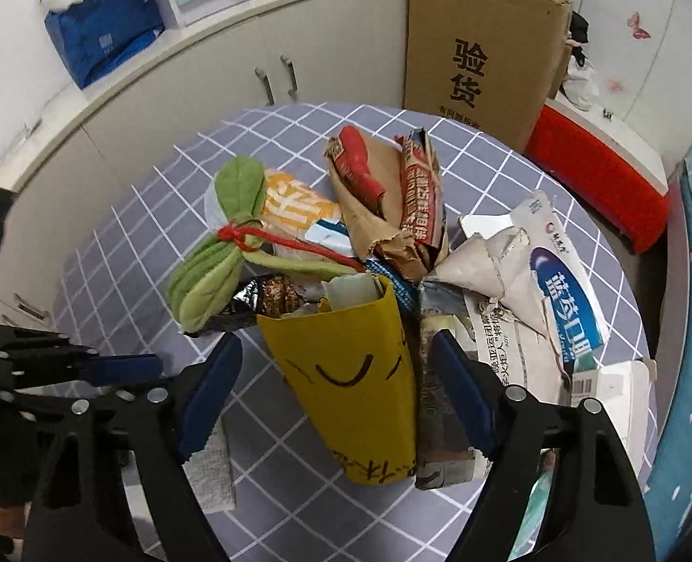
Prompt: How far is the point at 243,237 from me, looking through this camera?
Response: 14.2 cm

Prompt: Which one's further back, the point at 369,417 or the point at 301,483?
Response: The point at 301,483

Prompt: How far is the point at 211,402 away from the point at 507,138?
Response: 99.5 cm

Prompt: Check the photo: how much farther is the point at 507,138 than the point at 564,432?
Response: 69.8 cm

